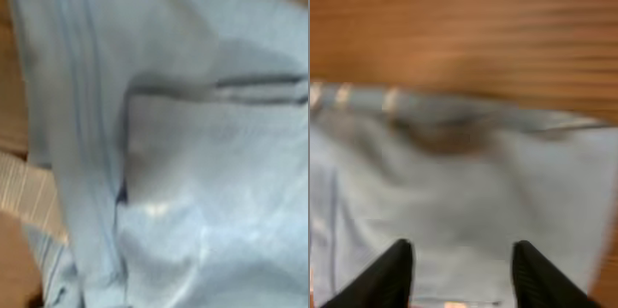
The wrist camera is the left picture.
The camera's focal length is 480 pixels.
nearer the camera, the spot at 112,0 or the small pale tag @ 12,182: The spot at 112,0
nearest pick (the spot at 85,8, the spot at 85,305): The spot at 85,8
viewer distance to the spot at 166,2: 16.4 centimetres
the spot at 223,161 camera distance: 19.5 centimetres
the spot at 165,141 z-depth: 19.0 centimetres
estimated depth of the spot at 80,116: 18.2 centimetres
